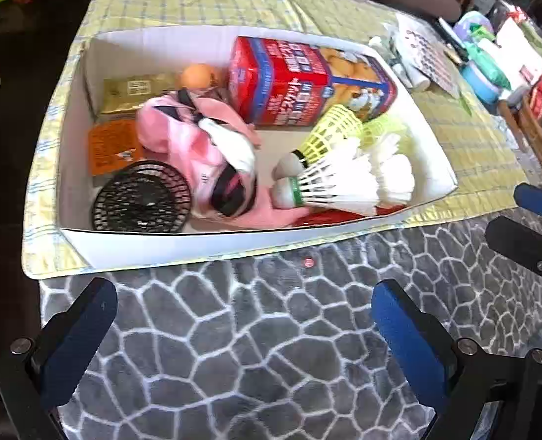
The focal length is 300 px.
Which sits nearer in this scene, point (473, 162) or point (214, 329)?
point (214, 329)

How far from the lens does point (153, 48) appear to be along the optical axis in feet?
0.768

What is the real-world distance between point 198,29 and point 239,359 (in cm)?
28.1

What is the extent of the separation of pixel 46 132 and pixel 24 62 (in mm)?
886

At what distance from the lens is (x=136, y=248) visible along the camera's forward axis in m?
0.157

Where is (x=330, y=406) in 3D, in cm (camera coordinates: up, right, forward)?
(-14.3, 4.8, 19.8)

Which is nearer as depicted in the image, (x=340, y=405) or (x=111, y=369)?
(x=111, y=369)

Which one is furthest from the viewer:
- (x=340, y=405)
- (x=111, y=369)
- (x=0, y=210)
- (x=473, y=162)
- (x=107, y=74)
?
(x=0, y=210)

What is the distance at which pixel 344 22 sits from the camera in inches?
18.15

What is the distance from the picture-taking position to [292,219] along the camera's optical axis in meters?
0.238

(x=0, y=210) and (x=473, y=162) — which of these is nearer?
(x=473, y=162)

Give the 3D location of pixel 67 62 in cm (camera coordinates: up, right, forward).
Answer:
(17.9, -23.3, 25.9)

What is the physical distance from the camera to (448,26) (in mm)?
630

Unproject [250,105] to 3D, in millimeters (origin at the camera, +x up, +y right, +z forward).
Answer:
(98, -17, 247)

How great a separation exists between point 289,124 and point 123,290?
20.6 cm

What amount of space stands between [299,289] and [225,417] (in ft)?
0.365

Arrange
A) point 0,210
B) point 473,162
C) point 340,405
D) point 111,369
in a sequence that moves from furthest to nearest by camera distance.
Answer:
point 0,210 > point 473,162 > point 340,405 > point 111,369

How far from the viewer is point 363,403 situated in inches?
8.07

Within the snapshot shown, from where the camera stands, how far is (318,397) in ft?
0.653

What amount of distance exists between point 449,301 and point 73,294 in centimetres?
33.7

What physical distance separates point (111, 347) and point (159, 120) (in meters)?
0.168

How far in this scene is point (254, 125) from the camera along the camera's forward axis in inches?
10.82

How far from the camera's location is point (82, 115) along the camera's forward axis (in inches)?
7.58
